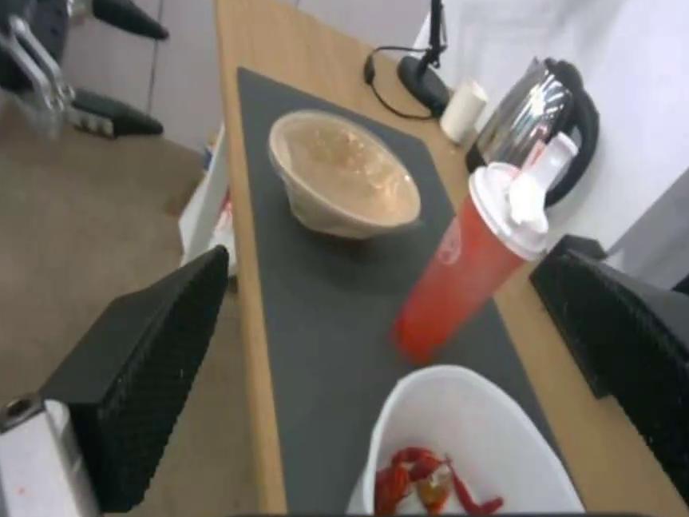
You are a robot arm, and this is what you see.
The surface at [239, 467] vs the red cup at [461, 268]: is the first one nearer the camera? no
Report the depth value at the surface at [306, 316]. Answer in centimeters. 43.0
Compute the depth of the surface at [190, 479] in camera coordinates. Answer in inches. 40.3
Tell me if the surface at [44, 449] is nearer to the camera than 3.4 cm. no
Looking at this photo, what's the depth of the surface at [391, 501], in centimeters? 33.6
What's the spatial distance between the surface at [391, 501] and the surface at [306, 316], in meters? 0.168
